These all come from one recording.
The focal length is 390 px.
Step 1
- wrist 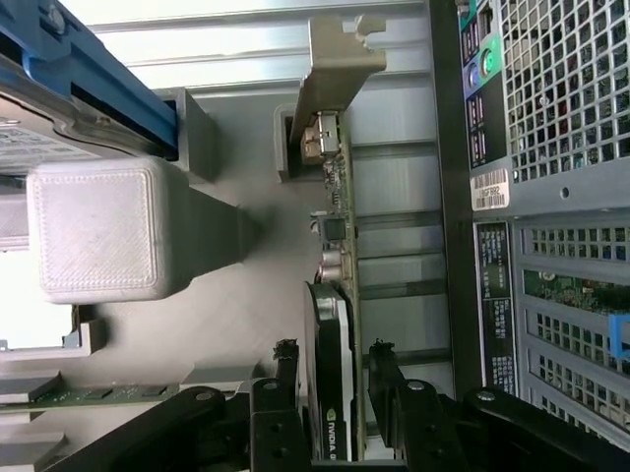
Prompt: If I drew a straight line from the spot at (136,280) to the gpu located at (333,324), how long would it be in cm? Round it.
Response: About 8 centimetres.

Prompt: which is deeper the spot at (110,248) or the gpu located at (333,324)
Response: The gpu located at (333,324).

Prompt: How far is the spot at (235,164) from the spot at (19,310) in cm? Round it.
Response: About 13 centimetres.

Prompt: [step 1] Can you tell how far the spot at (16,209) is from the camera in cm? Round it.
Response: About 21 centimetres.

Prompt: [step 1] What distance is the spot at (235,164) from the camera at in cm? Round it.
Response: About 21 centimetres.

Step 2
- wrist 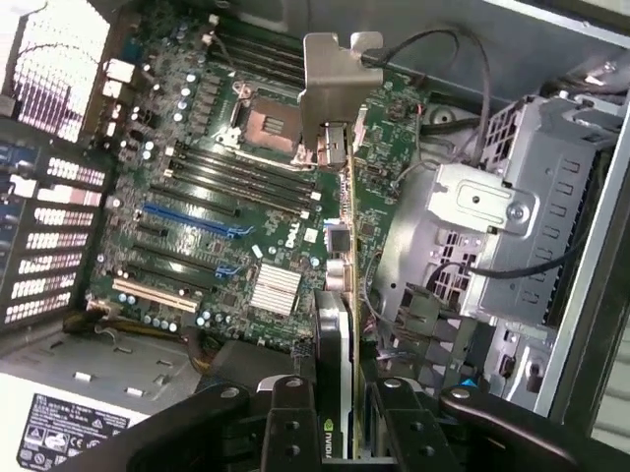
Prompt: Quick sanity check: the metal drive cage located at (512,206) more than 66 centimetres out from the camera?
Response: No.

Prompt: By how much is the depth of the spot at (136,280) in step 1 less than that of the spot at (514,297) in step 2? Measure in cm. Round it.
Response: 25 centimetres.

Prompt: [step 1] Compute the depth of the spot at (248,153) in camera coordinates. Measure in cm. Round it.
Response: About 21 centimetres.

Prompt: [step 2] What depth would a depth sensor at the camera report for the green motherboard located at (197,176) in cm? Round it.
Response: About 39 centimetres.

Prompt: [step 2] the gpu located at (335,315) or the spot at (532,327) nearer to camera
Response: The gpu located at (335,315).

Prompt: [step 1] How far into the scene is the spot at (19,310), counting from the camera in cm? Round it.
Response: About 20 centimetres.

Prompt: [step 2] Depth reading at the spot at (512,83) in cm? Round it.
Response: About 35 centimetres.

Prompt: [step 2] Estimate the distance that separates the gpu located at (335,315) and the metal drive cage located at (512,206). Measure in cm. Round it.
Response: About 24 centimetres.

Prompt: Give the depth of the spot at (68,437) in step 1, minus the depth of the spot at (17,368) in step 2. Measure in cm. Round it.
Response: -5 centimetres.

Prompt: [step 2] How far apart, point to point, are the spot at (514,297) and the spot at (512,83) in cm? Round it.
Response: About 19 centimetres.

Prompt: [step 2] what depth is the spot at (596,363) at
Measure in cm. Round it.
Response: About 26 centimetres.

